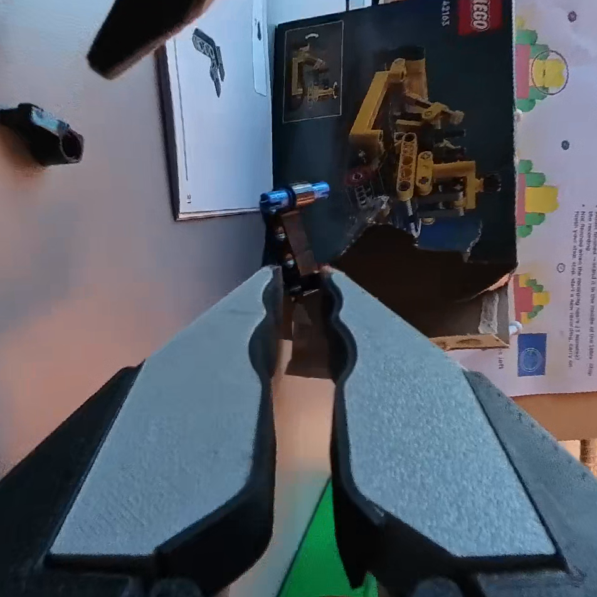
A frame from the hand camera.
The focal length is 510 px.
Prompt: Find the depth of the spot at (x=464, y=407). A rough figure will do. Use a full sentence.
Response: The distance between the lens and the spot at (x=464, y=407) is 86 millimetres.

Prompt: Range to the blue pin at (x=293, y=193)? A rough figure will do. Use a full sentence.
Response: Judging by eye, the blue pin at (x=293, y=193) is 140 millimetres from the camera.

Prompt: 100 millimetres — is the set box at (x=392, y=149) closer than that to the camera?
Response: nope

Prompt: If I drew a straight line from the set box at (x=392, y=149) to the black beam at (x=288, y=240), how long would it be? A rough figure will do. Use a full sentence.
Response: Measured in 3D, the distance from the set box at (x=392, y=149) to the black beam at (x=288, y=240) is 134 millimetres.

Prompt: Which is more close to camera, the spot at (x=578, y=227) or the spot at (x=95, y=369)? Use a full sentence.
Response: Between the spot at (x=578, y=227) and the spot at (x=95, y=369), the lens is nearest to the spot at (x=95, y=369).

